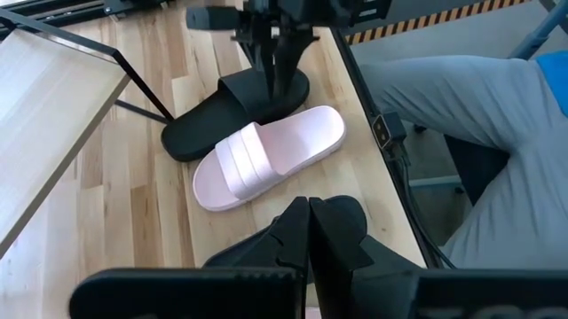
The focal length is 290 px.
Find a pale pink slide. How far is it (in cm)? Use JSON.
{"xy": [312, 138], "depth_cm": 44.7}
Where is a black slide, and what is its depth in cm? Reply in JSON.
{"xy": [240, 105], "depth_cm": 47.3}
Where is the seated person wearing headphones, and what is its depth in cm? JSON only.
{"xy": [492, 101], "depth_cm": 61.9}
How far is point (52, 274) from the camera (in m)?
0.422
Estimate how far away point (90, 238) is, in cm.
43.7
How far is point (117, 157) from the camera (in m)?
0.485
